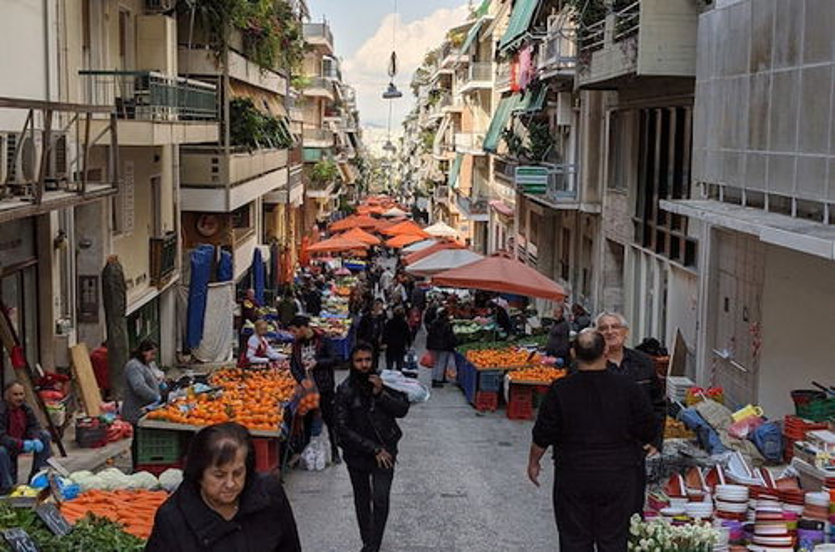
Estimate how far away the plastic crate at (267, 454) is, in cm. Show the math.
Edges: (266, 436), (266, 472)
Actual size ≈ 37.3 cm
Size in the image = 472 - 436 = 36 px
Focal length ≈ 1210 px
Depth = focal length · actual size / size in the image = 1210 · 37.3 / 36 = 1253.7 cm
